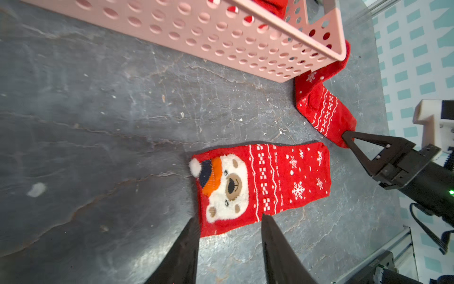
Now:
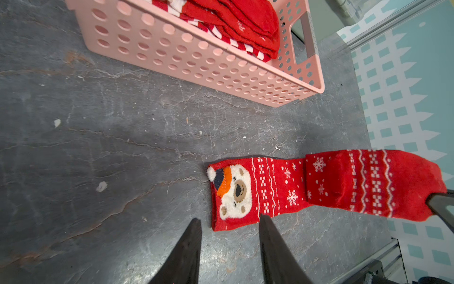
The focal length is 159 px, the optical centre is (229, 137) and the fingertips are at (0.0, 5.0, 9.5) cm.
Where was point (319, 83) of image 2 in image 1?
[339, 47]
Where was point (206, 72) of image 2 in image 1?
[184, 30]
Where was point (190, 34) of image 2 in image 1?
out of view
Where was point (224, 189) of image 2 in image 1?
[213, 186]
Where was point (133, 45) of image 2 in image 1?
out of view
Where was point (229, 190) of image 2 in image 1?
[219, 187]
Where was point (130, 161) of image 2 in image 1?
[80, 154]
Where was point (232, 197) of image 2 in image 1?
[224, 195]
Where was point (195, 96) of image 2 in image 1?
[174, 66]
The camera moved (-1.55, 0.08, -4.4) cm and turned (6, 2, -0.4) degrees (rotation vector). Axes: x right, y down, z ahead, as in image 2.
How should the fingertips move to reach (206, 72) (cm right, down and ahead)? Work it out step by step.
Same point in image 1: (184, 30)
Lens distortion: small
With the camera's turn undone = (184, 30) rotated by (-6, -2, 0.4) degrees = (182, 51)
Disparity in x = 182 - 206 = -24 px
Pixels from centre = 182 - 229 = -47 px
Depth = (focal length × move right - pixels from centre × move ahead) / disparity = (159 × (-1.55) - (-47) × (-4.4)) / (-24) = (-246.45 - 206.8) / (-24) = -453.25 / (-24) = 18.9 cm
Right of the camera ≈ -2.7 cm
Down from the camera ≈ -7.3 cm
Offset = (right, down, depth) - fingertips = (-2.7, -7.3, 18.9) - (0.0, 5.0, 9.5) = (-2.7, -12.3, 9.4) cm
Between the fingers? no
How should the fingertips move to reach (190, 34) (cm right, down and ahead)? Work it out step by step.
Same point in image 1: out of view, so can't triangulate
Depth by eye ≈ 12.9 cm
Right of the camera ≈ -3.1 cm
Down from the camera ≈ -7.9 cm
Offset = (right, down, depth) - fingertips = (-3.1, -7.9, 12.9) - (0.0, 5.0, 9.5) = (-3.1, -12.9, 3.4) cm
Between the fingers? no
